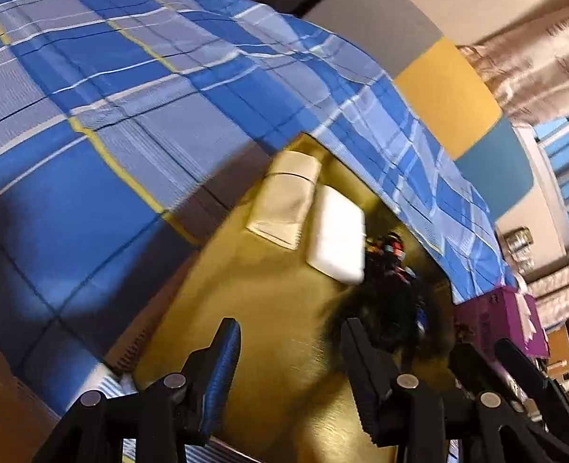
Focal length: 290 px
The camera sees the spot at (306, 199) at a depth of 27.4 centimetres.
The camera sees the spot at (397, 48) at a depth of 80.8 centimetres.
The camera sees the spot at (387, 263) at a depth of 29.7 centimetres.
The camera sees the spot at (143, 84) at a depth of 26.0 centimetres.
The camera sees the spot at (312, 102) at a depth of 46.9 centimetres.
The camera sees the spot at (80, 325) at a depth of 13.3 centimetres.
